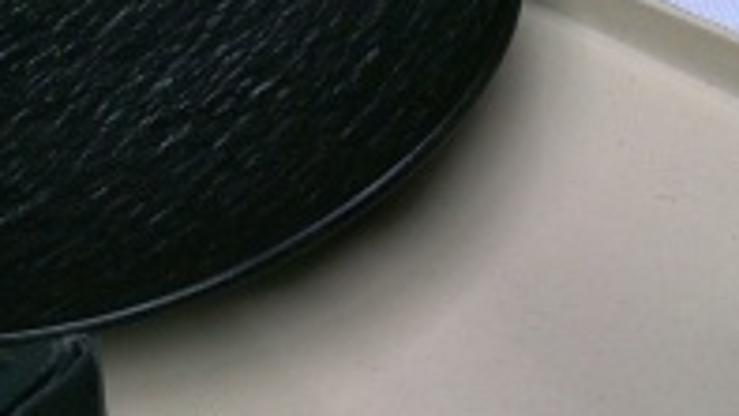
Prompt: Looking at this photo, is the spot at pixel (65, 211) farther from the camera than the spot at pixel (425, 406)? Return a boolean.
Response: true

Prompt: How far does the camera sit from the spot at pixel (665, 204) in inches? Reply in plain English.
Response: I'd say 6.8 in.

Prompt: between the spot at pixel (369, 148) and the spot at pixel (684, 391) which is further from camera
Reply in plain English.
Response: It's the spot at pixel (369, 148).

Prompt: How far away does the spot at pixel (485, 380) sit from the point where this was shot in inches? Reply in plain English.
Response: 6.0 in from the camera.

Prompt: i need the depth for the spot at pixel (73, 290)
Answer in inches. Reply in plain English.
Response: 6.4 in or so.

